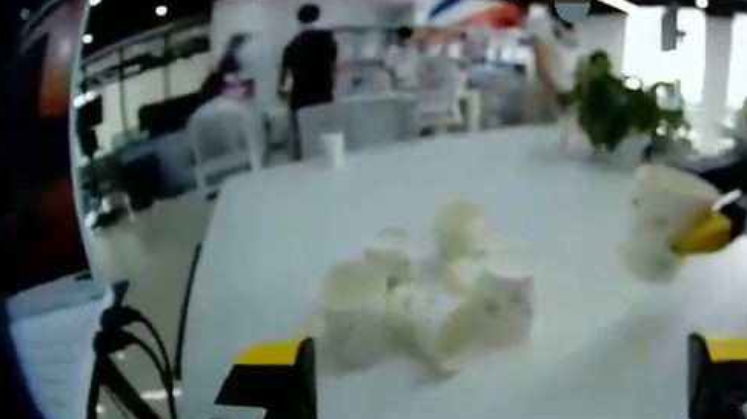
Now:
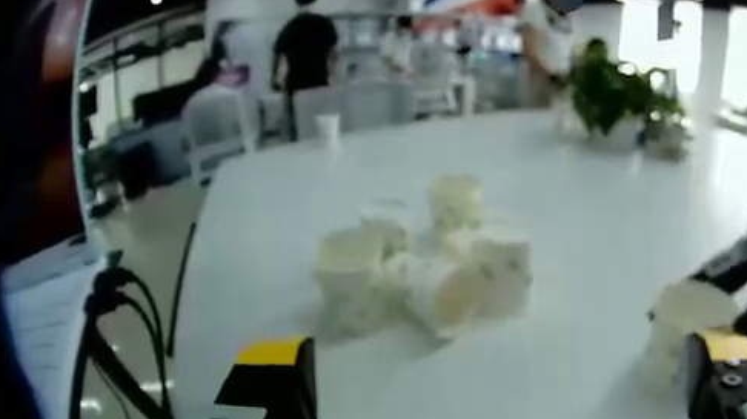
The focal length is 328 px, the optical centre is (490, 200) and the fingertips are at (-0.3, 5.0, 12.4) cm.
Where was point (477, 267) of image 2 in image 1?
[480, 303]
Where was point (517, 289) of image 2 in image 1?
[520, 321]
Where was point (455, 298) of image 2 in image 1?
[459, 332]
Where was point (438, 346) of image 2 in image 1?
[442, 378]
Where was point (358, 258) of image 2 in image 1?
[362, 294]
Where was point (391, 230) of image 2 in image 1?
[395, 265]
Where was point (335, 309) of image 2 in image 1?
[339, 341]
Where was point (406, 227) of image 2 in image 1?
[410, 258]
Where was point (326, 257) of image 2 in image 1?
[331, 293]
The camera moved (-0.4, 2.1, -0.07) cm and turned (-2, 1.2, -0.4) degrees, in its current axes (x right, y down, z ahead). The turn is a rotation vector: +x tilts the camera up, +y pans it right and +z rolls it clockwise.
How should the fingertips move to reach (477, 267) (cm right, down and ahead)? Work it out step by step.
Match in image 1: (480, 303)
Lens distortion: small
Corrected for the turn = (480, 303) rotated by (2, -1.2, 0.4) degrees = (473, 291)
Disparity in y = 291 - 267 = 24 px
Pixels from centre = 291 - 200 = 91 px
Depth = (focal length * move down - pixels from centre * move ahead) / disparity = (328 * 2.1 - 91 * (-0.07)) / 24 = (688.8 - (-6.37)) / 24 = 695.17 / 24 = 29.0 cm
Right of the camera = (x - centre x) * depth / focal length = (477 - 490) * 29.0 / 328 = -1.1 cm
Down from the camera = (y - centre y) * depth / focal length = (267 - 200) * 29.0 / 328 = 5.9 cm
From the fingertips = (right, down, depth) - fingertips = (-1.1, 5.9, 29.0) - (-0.3, 5.0, 12.4) = (-0.8, 0.9, 16.6) cm
Between the fingers? no
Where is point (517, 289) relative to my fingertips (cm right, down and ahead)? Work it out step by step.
Match in image 1: (520, 321)
Lens distortion: too large to triangulate
Depth by eye: about 30.7 cm
Right of the camera: about 2.5 cm
Down from the camera: about 8.5 cm
From the fingertips = (right, down, depth) - fingertips = (2.5, 8.5, 30.7) - (-0.3, 5.0, 12.4) = (2.8, 3.5, 18.3) cm
Between the fingers? no
